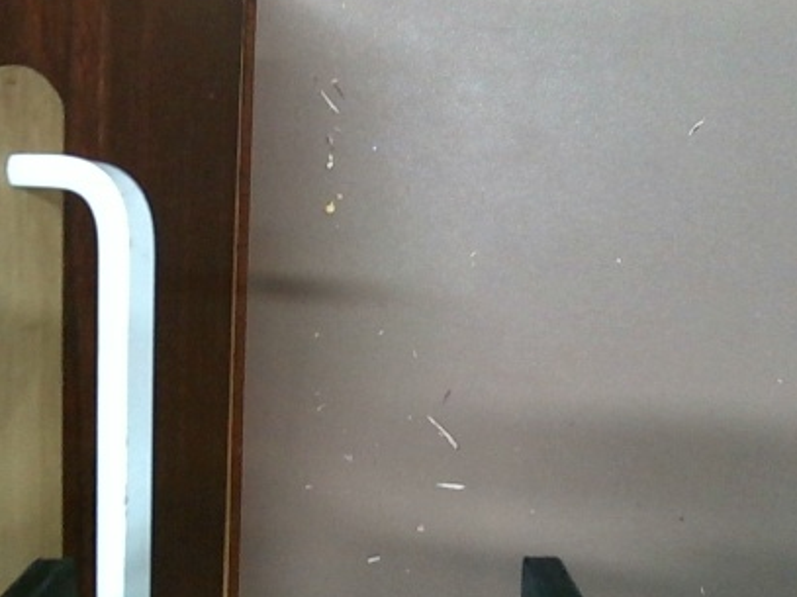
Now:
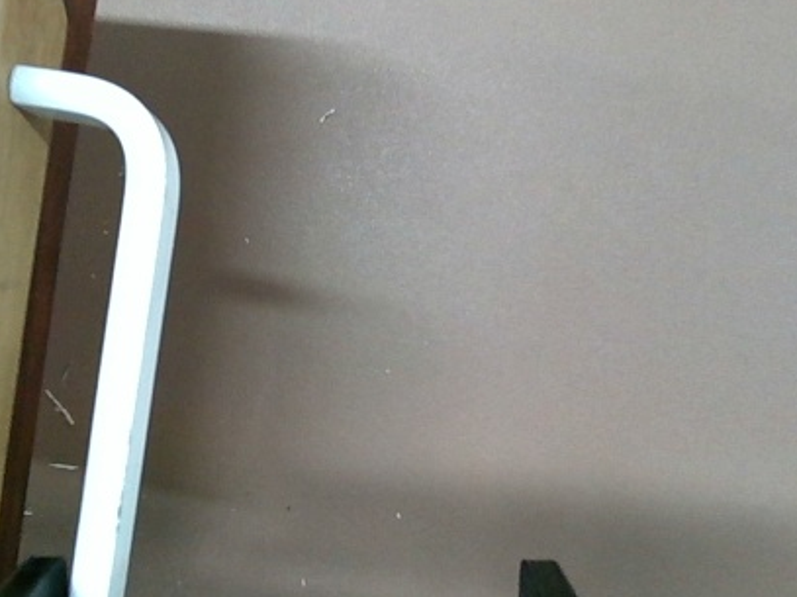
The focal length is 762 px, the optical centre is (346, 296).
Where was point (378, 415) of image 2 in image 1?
[792, 419]
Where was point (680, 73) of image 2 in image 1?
out of view
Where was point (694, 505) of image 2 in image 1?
out of view
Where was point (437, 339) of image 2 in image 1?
out of view
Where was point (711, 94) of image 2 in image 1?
out of view
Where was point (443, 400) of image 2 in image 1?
out of view
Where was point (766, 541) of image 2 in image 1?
out of view
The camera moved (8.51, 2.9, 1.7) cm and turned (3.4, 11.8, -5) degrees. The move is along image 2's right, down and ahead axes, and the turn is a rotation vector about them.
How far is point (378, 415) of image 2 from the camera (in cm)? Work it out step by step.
Match in image 1: (792, 419)
Lens distortion: small
Without the rotation = (792, 419) rotated by (-3.4, -11.8, 5) degrees = (593, 482)
Parallax in x = 593 − 378 = 215 px
Pixels from centre = 593 − 346 = 247 px
Depth = (focal length × move right − pixels from centre × move ahead) / parallax = (762 × 8.51 − 247 × 1.7) / 215 = (6484.62 − 419.9) / 215 = 6064.72 / 215 = 28.2 cm
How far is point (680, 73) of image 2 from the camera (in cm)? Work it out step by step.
Match in image 1: out of view, so can't triangulate
Depth ≈ 26.9 cm
